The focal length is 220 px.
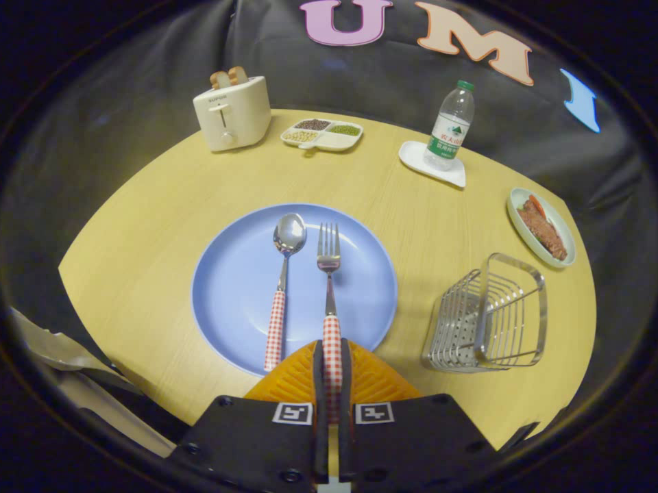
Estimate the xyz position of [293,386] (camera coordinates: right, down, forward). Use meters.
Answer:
(-0.017, 0.074, 0.084)

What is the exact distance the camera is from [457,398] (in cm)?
15.7

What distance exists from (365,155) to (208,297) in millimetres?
379

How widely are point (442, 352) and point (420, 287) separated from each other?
9.9 centimetres

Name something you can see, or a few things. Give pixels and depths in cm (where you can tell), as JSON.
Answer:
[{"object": "wooden table", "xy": [153, 226], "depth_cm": 29.4}, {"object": "blue plate", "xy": [235, 274], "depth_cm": 23.8}, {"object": "spoon", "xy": [283, 274], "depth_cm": 23.7}, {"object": "divided snack dish", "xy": [323, 133], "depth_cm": 41.7}, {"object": "toaster", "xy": [233, 111], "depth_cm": 32.3}, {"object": "fork", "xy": [329, 287]}]

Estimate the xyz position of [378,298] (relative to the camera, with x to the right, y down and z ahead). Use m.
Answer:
(0.050, 0.061, 0.218)

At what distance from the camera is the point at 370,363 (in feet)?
0.345

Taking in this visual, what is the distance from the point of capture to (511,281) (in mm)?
231

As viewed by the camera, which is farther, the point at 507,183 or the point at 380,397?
the point at 507,183

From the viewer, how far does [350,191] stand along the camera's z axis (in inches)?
13.08

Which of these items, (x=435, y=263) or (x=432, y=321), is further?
(x=435, y=263)

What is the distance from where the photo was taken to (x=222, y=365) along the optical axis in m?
0.186

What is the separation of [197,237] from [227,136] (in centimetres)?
25.5

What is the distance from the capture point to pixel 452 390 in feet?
0.539

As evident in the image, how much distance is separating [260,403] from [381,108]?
766 mm

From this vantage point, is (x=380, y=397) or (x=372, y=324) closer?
(x=380, y=397)

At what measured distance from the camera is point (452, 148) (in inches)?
12.96

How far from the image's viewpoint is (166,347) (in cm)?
19.0
